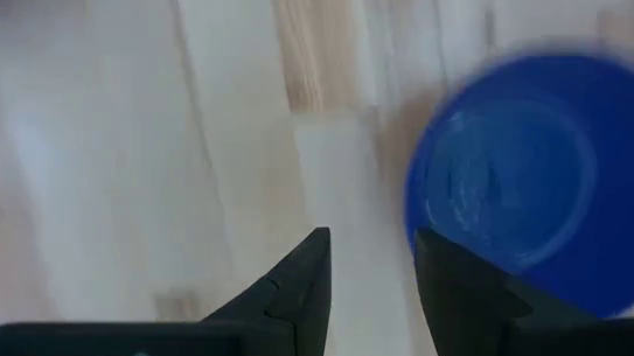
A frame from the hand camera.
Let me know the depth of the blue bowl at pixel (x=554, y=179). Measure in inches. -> 7.0 inches.
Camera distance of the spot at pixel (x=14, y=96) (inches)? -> 7.3 inches.
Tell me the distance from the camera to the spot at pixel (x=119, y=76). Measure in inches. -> 7.1 inches.
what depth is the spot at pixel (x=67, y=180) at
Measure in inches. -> 7.4 inches.
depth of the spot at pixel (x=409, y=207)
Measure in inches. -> 7.1 inches.
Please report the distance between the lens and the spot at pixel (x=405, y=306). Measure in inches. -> 7.4 inches.
